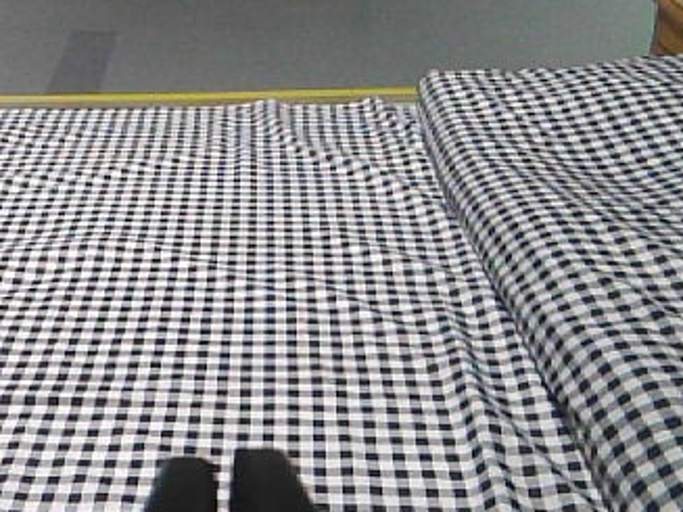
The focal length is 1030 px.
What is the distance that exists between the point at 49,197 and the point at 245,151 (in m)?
0.277

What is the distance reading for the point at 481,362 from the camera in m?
0.940

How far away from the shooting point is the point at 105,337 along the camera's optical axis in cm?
95.8

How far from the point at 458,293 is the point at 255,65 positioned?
93.04 inches

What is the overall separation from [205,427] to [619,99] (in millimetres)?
745

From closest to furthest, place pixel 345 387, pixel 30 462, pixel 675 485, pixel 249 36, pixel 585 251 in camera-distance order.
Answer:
pixel 675 485
pixel 30 462
pixel 345 387
pixel 585 251
pixel 249 36

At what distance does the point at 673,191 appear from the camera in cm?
112.6

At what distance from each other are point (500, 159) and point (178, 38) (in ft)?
8.243

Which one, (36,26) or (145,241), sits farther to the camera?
(36,26)

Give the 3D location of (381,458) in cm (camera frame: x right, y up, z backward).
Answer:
(3.0, -15.9, -81.9)

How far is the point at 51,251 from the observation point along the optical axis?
1.106 metres

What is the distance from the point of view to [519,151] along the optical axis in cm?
123.7

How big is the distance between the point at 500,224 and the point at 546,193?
0.227ft

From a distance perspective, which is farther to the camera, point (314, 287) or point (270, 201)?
point (270, 201)

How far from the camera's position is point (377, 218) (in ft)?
3.942

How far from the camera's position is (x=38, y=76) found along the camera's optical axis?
318.7cm

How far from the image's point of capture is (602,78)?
55.23 inches

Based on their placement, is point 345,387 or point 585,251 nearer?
point 345,387

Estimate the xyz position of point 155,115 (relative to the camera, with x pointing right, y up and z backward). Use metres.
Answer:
(-0.269, 0.203, -1.487)

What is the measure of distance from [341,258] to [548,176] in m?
0.245

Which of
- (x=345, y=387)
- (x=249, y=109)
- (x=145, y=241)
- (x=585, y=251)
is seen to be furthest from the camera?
(x=249, y=109)

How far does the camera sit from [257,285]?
3.456ft

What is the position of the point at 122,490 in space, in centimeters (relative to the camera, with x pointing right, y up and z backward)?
(-16.6, -17.8, -77.4)
